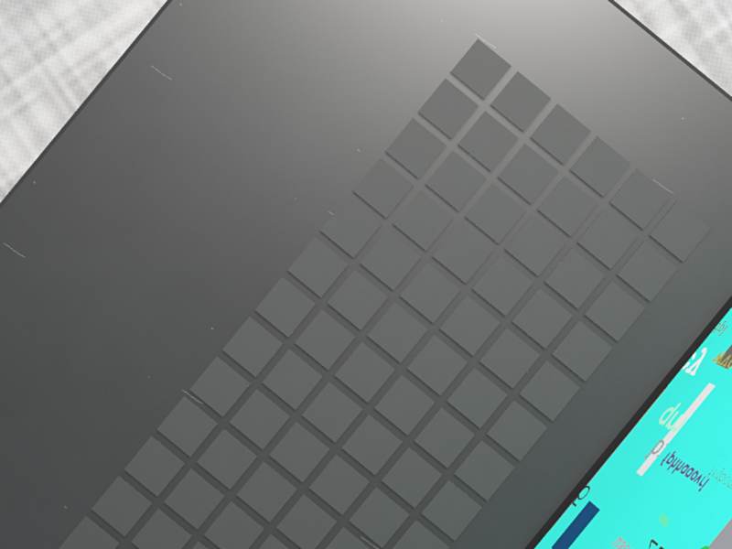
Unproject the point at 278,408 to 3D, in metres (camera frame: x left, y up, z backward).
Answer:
(0.032, -0.049, -0.605)

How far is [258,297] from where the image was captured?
1.989 ft

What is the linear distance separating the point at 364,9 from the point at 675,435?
0.19 meters

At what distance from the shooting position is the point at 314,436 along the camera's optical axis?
605mm

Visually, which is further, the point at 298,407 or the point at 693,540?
the point at 298,407

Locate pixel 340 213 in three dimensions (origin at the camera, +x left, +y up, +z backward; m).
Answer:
(0.009, 0.022, -0.606)

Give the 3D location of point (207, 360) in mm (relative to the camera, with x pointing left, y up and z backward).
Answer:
(59, -32, -606)

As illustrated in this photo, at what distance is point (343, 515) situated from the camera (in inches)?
23.83

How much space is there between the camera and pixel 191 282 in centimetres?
60.6

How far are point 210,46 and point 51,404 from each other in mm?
145

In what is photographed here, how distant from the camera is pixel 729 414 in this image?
0.54m

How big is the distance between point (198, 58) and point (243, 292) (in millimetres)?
88

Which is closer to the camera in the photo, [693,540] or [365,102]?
[693,540]

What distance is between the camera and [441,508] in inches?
23.79

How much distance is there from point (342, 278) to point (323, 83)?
0.238ft

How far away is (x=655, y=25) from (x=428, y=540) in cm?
21.1

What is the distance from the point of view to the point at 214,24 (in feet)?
1.99

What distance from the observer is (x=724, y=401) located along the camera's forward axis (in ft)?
1.81

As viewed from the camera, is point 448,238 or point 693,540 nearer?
point 693,540

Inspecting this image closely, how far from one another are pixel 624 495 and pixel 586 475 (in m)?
0.04

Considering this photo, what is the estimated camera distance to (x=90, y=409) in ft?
1.99
